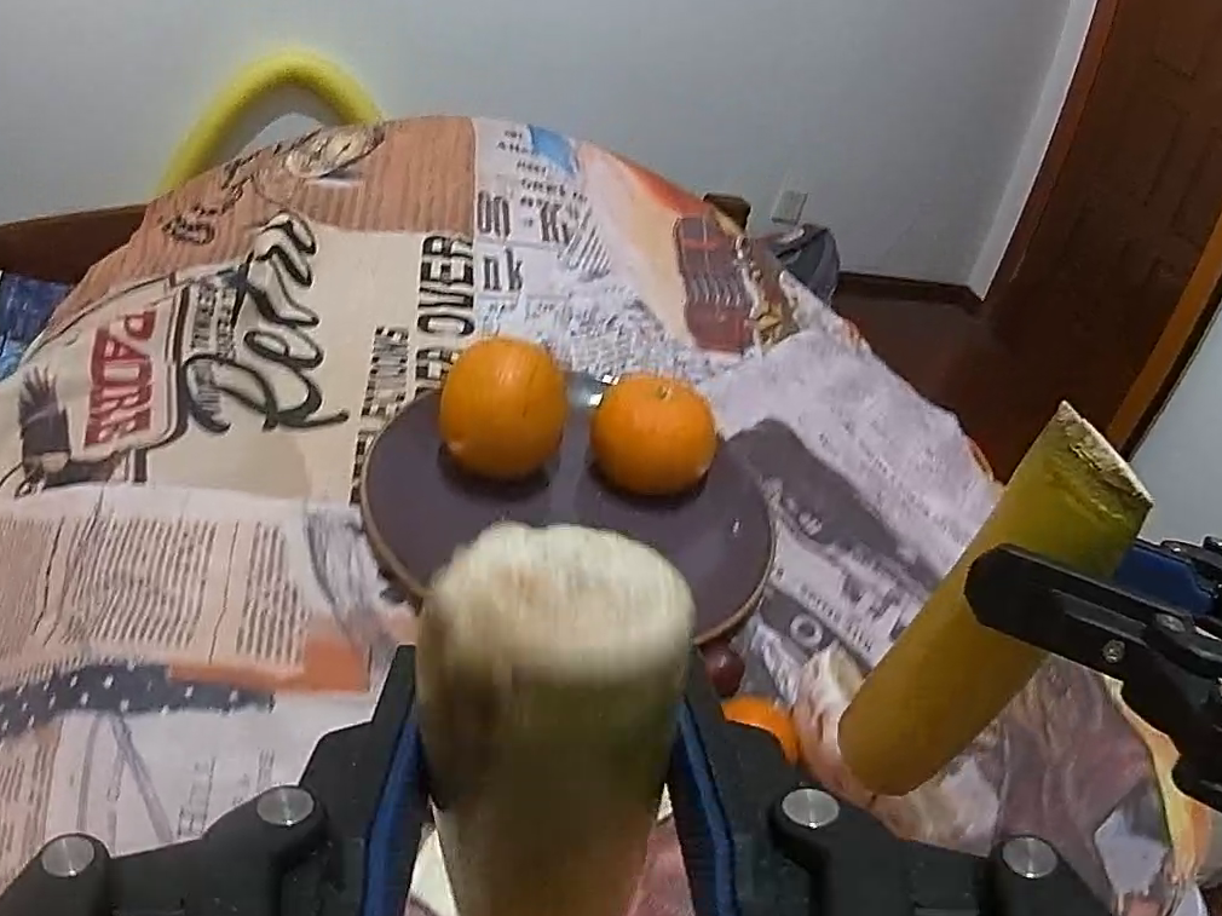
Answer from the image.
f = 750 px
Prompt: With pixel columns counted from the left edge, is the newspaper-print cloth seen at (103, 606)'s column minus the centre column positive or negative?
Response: Negative.

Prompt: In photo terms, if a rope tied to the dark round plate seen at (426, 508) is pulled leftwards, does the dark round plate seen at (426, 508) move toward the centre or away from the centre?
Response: Away from the centre.

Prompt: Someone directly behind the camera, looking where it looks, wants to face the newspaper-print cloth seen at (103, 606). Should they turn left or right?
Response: Left.

